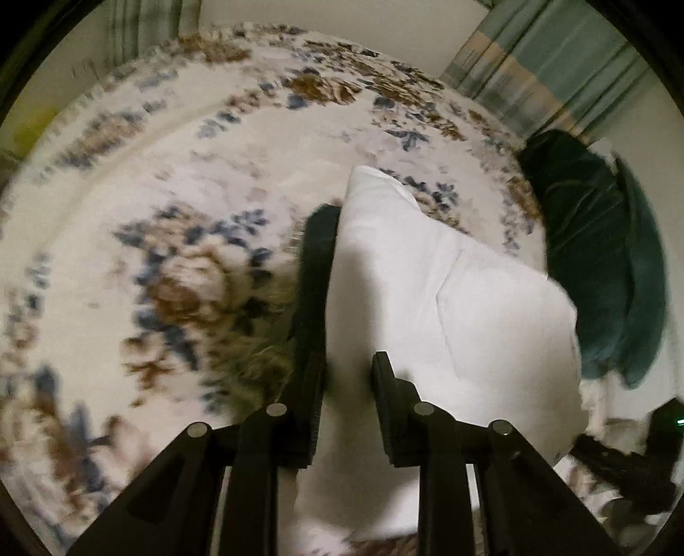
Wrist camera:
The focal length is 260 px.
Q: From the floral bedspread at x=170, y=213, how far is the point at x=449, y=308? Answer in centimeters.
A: 30.0 centimetres
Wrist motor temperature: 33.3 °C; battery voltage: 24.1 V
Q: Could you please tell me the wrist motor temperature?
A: 33.3 °C
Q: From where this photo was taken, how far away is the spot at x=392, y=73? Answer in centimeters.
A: 59.8 centimetres
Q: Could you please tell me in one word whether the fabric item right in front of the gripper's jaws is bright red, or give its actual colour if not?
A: White
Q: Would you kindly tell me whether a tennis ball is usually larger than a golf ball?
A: Yes, a tennis ball is larger than a golf ball.
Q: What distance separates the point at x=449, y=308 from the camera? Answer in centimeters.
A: 17.0 centimetres
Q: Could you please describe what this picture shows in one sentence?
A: A black gripper is at a white fabric item on a bed with a floral bedspread, with dark green cushions and a curtain in the background.
